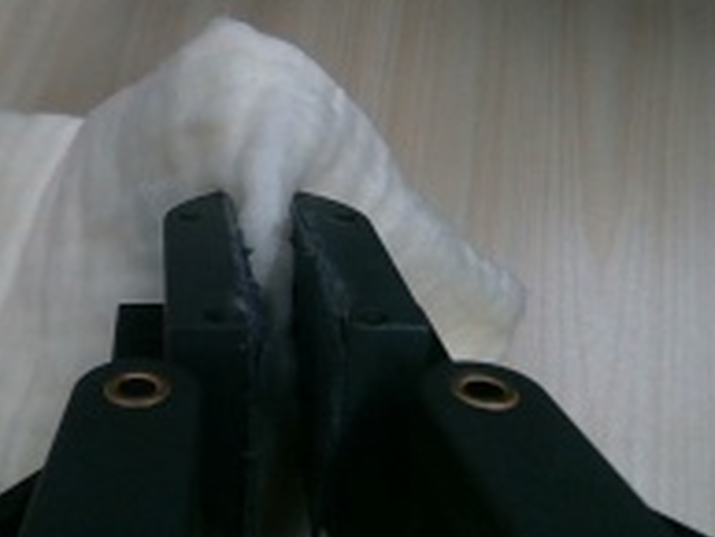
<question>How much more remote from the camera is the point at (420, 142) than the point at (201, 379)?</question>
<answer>18.8cm.</answer>
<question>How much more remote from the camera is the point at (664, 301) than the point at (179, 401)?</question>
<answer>18.4cm.</answer>
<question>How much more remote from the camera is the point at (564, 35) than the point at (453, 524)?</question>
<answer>22.1cm.</answer>
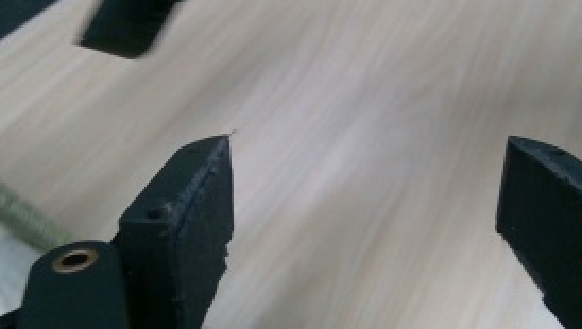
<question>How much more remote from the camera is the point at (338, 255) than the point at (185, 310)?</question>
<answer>22.3cm.</answer>
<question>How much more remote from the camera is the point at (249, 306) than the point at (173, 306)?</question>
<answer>21.2cm.</answer>
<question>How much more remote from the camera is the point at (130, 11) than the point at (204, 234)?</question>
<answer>8.6cm.</answer>
